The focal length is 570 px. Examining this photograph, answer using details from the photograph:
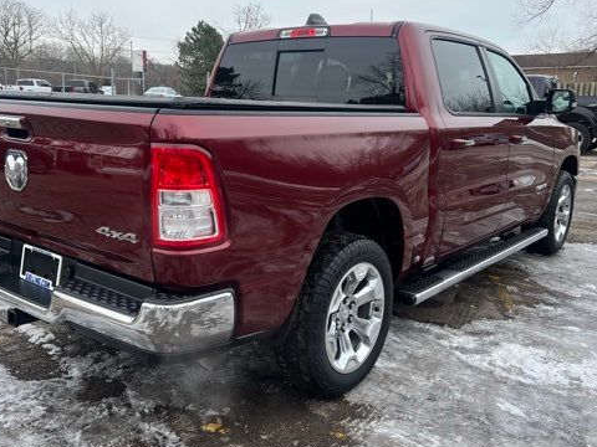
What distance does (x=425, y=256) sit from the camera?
3672mm

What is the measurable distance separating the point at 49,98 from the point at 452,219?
8.29 feet

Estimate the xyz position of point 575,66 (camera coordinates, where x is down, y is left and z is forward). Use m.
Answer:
(-8.59, -15.03, 32.12)

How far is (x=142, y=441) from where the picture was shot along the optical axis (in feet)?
8.62

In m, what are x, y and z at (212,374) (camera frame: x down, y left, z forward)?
(0.85, 0.49, 3.25)

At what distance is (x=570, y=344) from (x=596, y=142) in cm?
1362

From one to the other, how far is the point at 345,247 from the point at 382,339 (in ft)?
2.35

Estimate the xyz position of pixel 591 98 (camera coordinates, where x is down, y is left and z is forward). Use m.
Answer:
(-3.19, -7.42, 15.05)

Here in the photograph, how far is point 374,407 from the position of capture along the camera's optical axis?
9.87 ft

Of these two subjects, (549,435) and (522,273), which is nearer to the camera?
(549,435)

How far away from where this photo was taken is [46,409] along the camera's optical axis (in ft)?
9.24

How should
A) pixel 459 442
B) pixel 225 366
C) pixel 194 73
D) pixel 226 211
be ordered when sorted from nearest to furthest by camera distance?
pixel 226 211
pixel 459 442
pixel 225 366
pixel 194 73

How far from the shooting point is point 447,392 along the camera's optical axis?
3.18 metres

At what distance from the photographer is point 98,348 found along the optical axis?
11.4ft

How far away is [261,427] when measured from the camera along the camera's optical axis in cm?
279

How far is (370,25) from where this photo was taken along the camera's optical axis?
367cm

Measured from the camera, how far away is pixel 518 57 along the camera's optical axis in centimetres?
5220

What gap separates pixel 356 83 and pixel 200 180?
1.90 m

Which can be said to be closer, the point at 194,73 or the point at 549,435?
the point at 549,435

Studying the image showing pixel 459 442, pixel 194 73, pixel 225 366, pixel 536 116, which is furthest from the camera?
pixel 194 73

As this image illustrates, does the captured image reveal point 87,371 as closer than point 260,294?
No

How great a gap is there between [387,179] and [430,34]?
4.10 ft

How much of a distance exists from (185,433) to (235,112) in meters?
1.52
